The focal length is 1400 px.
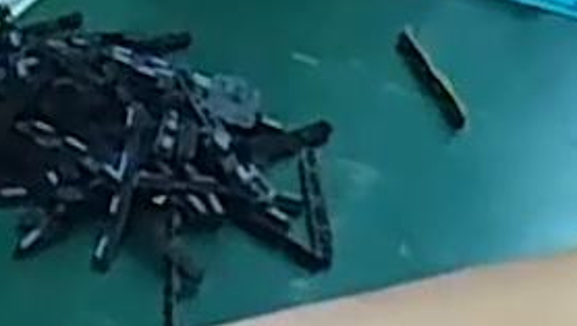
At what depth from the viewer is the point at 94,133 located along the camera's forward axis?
477 millimetres

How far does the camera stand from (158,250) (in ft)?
1.516

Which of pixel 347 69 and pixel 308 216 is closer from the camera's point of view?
pixel 308 216

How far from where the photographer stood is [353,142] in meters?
0.525

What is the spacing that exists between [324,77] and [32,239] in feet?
0.523

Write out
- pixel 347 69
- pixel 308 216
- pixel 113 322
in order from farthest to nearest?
pixel 347 69
pixel 308 216
pixel 113 322

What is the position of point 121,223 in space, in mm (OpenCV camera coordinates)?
(-55, 20, 458)

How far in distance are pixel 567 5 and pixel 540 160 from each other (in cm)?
12.0

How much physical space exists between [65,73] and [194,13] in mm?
129

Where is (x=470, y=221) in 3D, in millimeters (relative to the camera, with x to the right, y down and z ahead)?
(65, 21, 505)

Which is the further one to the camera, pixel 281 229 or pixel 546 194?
pixel 546 194

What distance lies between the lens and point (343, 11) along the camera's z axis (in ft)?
2.005

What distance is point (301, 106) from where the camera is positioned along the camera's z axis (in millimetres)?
552

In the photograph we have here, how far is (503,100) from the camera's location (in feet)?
1.834

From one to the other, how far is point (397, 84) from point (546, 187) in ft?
0.250

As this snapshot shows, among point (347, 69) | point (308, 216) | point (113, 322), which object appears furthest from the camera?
point (347, 69)

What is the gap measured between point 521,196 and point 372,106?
0.070 meters

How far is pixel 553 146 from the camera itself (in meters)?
0.548

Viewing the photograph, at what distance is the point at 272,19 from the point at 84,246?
0.187 m

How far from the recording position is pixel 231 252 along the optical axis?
18.17 inches

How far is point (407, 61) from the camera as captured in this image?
0.576 metres

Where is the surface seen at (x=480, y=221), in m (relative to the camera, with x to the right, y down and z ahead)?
(0.068, 0.021, 0.506)
